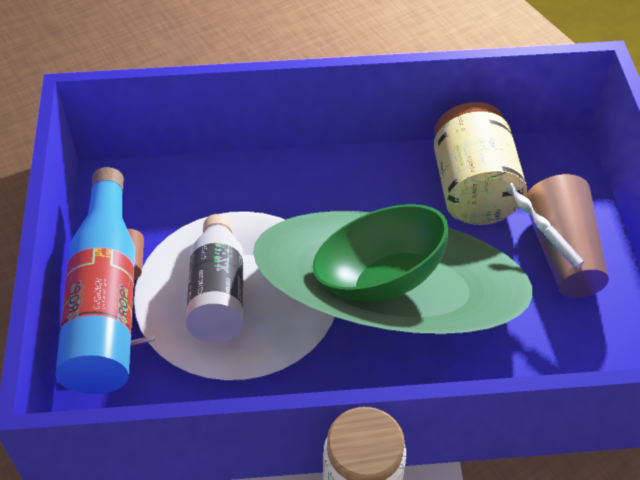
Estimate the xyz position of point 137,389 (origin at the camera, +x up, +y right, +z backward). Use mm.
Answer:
(-138, -168, -885)

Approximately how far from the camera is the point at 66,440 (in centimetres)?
75.2

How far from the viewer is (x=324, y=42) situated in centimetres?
119.0

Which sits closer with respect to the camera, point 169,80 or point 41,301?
point 41,301

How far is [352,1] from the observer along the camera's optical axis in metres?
1.239

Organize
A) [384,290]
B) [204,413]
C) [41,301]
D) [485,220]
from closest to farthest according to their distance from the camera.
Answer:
[204,413] < [384,290] < [41,301] < [485,220]

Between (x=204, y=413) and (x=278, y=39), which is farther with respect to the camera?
(x=278, y=39)

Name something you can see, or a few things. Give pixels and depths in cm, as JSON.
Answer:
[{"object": "bowl", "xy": [382, 253], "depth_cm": 89.5}]

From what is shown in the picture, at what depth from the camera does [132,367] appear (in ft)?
2.951

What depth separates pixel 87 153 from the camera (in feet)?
3.458

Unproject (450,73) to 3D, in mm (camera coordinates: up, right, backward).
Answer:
(174, 136, -1006)

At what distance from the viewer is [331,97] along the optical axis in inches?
40.10

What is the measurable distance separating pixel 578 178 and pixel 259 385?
37.7 centimetres

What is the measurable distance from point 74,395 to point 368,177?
0.385 meters

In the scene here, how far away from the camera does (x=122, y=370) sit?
2.648ft

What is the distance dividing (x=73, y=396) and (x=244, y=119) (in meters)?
0.344

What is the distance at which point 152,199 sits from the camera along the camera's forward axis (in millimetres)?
1027

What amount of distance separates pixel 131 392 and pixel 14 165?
1.083 ft
